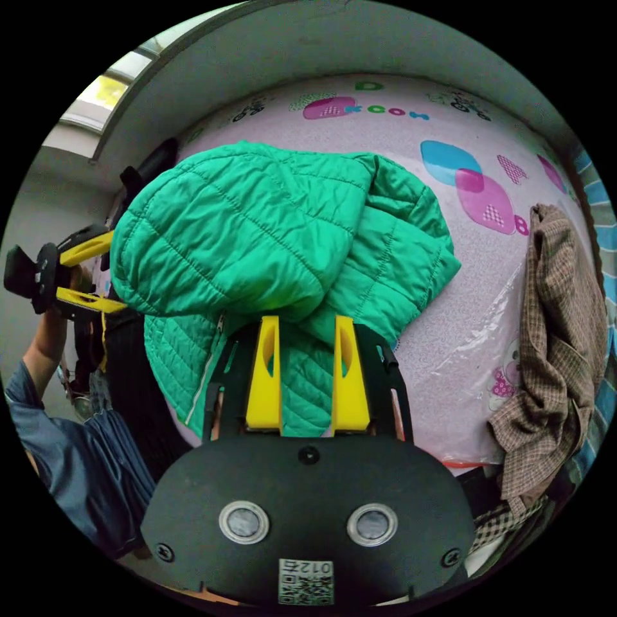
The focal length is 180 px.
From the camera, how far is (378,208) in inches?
6.23

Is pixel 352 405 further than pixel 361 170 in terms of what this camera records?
No

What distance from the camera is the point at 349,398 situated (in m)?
0.067

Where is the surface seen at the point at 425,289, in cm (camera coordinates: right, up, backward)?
(11.3, 2.3, -15.0)

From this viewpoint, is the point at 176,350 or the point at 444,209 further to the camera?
the point at 176,350

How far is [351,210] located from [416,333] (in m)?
0.150

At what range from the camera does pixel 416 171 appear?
0.588ft

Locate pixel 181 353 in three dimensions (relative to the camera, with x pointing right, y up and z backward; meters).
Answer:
(-0.220, -0.069, -0.270)

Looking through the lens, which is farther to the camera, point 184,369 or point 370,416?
point 184,369

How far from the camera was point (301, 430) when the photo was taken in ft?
0.644

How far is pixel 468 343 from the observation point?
16.4 centimetres

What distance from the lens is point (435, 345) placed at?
0.177m

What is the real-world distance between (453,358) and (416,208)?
0.173m

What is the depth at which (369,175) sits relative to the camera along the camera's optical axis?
0.449ft

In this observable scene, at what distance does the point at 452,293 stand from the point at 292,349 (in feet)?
0.665

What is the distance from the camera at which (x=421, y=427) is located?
0.176 meters

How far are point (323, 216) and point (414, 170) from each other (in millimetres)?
193

